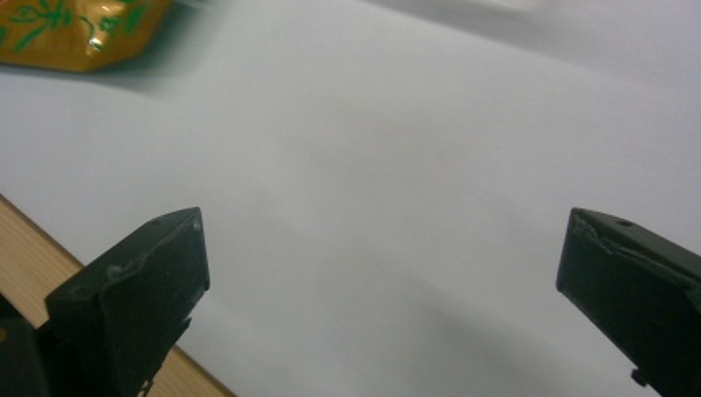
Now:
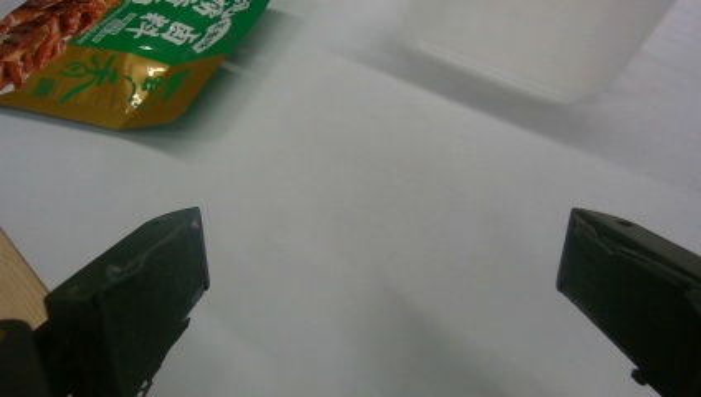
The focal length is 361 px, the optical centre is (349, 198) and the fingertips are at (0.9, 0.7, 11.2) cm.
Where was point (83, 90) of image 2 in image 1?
[38, 35]
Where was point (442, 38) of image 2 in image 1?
out of view
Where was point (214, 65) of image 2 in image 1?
[167, 0]
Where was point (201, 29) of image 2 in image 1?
out of view
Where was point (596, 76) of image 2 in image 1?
out of view
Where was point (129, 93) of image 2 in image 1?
[88, 34]
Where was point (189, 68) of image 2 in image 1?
[144, 4]
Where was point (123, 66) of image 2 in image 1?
[75, 6]
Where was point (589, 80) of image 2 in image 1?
out of view
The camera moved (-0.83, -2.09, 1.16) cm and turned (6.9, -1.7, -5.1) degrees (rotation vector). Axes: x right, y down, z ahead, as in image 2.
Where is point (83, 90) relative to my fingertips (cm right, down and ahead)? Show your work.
In image 1: (38, 35)
Lens distortion: small
Without the rotation = (38, 35) rotated by (-6.9, 1.7, 5.1) degrees = (83, 64)
Disparity in y = 64 - 90 = -26 px
Pixels from centre = 64 - 198 = -134 px
Depth = (focal length * move down - pixels from centre * move ahead) / disparity = (361 * (-2.09) - (-134) * 1.16) / (-26) = (-754.49 - (-155.44)) / (-26) = -599.05 / (-26) = 23.0 cm
Right of the camera ~ -17.2 cm
Down from the camera ~ -7.0 cm
Offset = (right, down, depth) - fingertips = (-17.2, -7.0, 23.0) - (0.9, 0.7, 11.2) = (-18.1, -7.7, 11.8) cm
Between the fingers? no
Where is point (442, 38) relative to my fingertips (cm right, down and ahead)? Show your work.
In image 1: out of view, so can't triangulate
Depth by eye ~ 23.5 cm
Right of the camera = (x - centre x) * depth / focal length = (442 - 349) * 23.5 / 361 = 6.1 cm
Down from the camera = (y - centre y) * depth / focal length = (38 - 198) * 23.5 / 361 = -10.4 cm
Offset = (right, down, depth) - fingertips = (6.1, -10.4, 23.5) - (0.9, 0.7, 11.2) = (5.2, -11.1, 12.3) cm
Between the fingers? no
